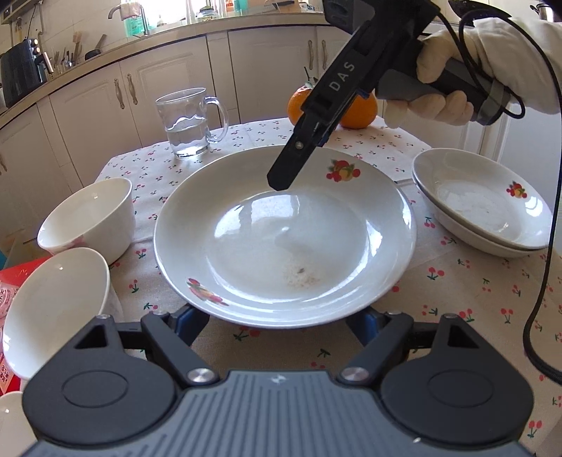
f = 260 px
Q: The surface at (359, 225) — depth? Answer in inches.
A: Approximately 7.5 inches
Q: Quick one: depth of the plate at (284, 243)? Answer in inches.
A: Approximately 7.4 inches
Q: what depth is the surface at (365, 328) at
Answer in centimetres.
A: Approximately 10.6 centimetres
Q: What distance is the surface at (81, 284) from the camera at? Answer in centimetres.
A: Approximately 15.2 centimetres
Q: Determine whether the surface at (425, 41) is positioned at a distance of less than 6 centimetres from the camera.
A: Nope
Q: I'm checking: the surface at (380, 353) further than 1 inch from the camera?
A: Yep
